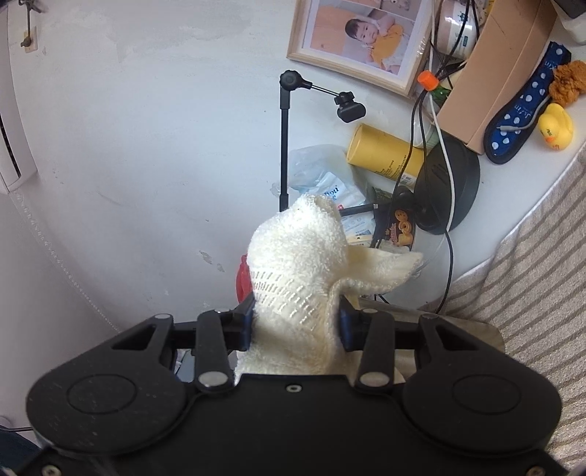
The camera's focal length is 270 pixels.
<question>The surface at <88, 338>: how much farther than the surface at <389, 226>? Roughly is fine.</question>
<answer>148 centimeters.</answer>
<question>Of the surface at <314, 319> and the surface at <281, 38>, which lies nearer to the camera?</question>
<answer>The surface at <314, 319>.</answer>
<question>Give me the range from the camera to the surface at <427, 156>. Roughly is fine.</question>
<answer>43 centimeters.</answer>
<question>I want to know how far the surface at <464, 384> is from the camera. Roughly is fine.</question>
<answer>5 centimeters.</answer>
<question>Work out how far the surface at <389, 226> is from the surface at <314, 319>. Roughly is fine.</question>
<answer>40 centimeters.</answer>
<question>Measure how far the surface at <482, 131> and the surface at <88, 338> are from each other. Roughly is fine.</question>
<answer>303 centimeters.</answer>
<question>From the surface at <464, 384>, how far is the surface at <427, 156>? Roughly is fine.</question>
<answer>46 centimeters.</answer>
<question>How far off is the surface at <482, 131> from whoever took this picture? Roughly is fine.</question>
<answer>28 centimeters.</answer>
